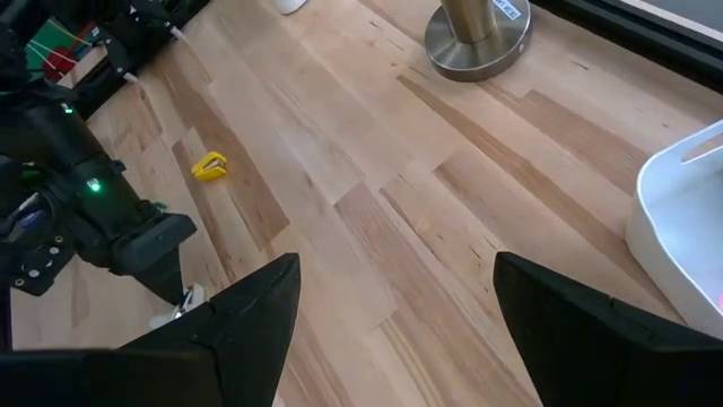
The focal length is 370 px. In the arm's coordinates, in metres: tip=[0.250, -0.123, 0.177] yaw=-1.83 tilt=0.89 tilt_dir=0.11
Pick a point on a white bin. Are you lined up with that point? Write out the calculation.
White bin: pixel (673, 233)
Going straight down, the gripper lands at: (489, 332)
Gap right in the picture ≈ 0.126 m
Gap up in the picture ≈ 0.055 m
Picture right, in the arm's axes = (cos(yaw), sin(yaw)) = (cos(-1.83), sin(-1.83)) = (-0.256, -0.967)
Picture up, in the arm's axes = (-sin(yaw), cos(yaw)) = (0.967, -0.256)
Move = gap right × picture right + gap up × picture up = 0.126 × (-0.256, -0.967) + 0.055 × (0.967, -0.256) = (0.021, -0.136) m
Target = tip + move = (0.250, -0.123) + (0.021, -0.136) = (0.271, -0.259) m
Length of the move = √(0.021² + (-0.136)²) = 0.138 m
Lined up (within 0.02 m)? 0.138 ≥ 0.02, so no
